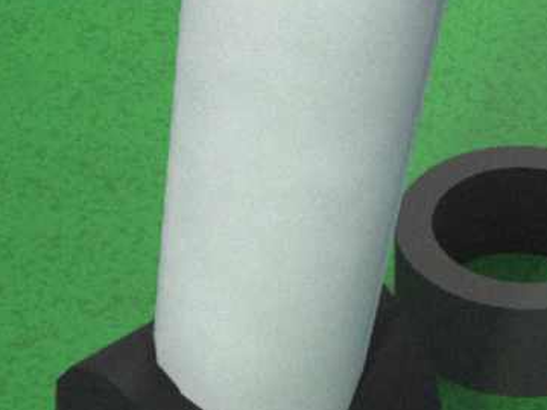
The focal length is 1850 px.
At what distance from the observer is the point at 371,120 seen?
35.7cm

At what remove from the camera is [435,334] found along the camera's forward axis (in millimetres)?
745

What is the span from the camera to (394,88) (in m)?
0.355

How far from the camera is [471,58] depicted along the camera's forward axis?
0.937m

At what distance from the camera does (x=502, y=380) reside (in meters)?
0.740

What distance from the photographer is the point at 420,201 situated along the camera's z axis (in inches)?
30.32

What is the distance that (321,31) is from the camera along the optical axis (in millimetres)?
336
